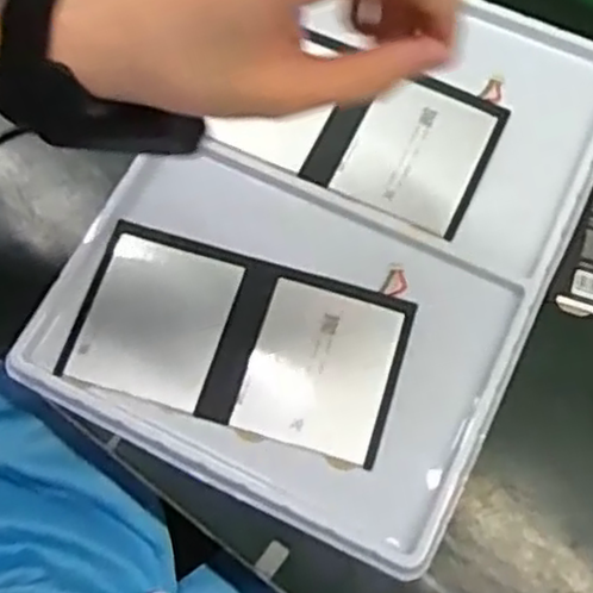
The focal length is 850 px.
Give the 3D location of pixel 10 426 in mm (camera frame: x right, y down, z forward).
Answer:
(-177, 80, 551)

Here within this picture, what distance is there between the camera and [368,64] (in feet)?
0.971

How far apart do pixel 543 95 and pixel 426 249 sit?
0.399 feet

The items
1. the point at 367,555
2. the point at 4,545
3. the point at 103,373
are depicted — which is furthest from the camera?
the point at 4,545

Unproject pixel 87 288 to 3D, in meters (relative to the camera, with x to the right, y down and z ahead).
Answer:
(-0.114, -0.005, 0.479)

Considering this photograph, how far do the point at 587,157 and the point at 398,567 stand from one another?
250 millimetres

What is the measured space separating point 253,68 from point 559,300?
249mm

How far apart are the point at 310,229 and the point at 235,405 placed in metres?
0.106

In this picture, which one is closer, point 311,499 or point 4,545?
point 311,499

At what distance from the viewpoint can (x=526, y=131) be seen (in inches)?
19.34

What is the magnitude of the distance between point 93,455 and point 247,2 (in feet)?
1.123

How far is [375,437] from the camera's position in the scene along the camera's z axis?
1.462 feet

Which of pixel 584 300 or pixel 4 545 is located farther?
pixel 4 545

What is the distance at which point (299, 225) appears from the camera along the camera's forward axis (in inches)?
18.93

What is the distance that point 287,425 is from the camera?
1.476ft

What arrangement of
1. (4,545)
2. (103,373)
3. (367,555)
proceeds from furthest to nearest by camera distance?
1. (4,545)
2. (103,373)
3. (367,555)

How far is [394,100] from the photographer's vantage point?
49.3 centimetres

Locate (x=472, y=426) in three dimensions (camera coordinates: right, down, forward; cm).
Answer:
(9.1, 6.6, 44.0)

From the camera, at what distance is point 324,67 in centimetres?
29.5

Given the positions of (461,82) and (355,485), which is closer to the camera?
(355,485)

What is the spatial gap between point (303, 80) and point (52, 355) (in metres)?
0.241

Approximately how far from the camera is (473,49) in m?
0.499

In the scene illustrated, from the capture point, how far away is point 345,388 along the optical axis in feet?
1.490
